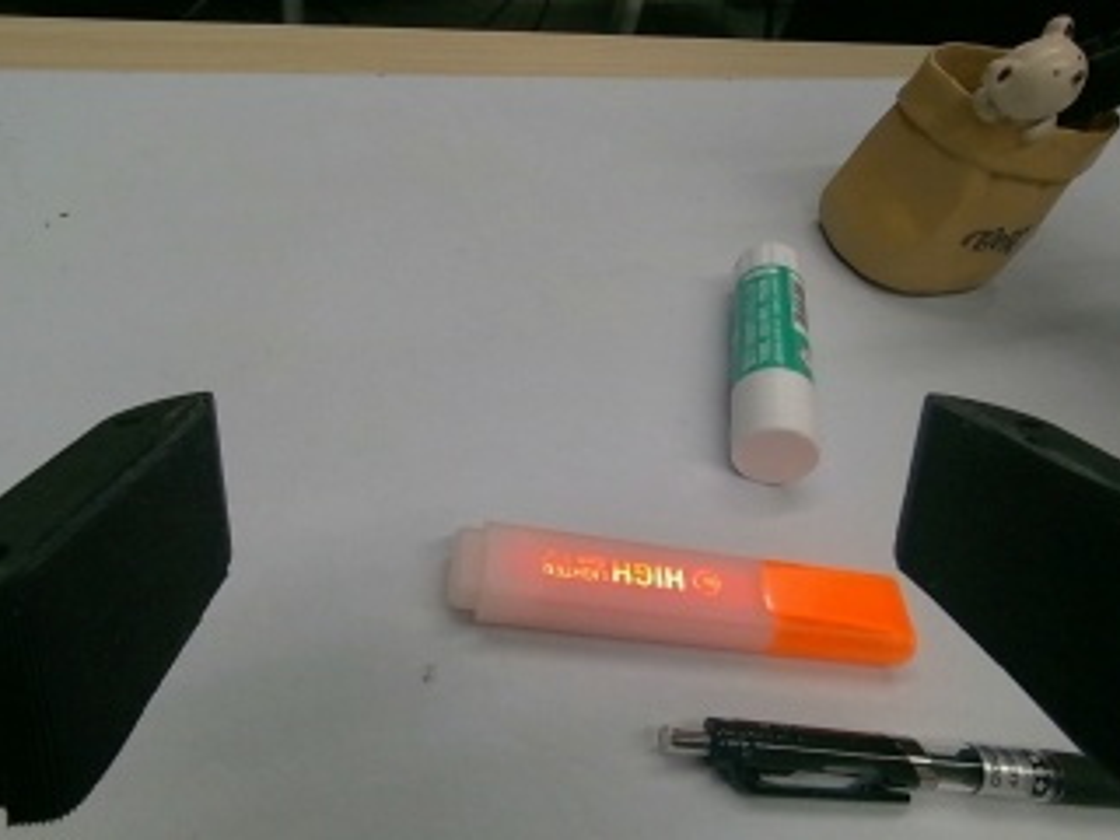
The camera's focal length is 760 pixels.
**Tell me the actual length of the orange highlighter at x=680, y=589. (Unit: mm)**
About 122mm.

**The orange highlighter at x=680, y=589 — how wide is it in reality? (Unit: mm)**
24mm

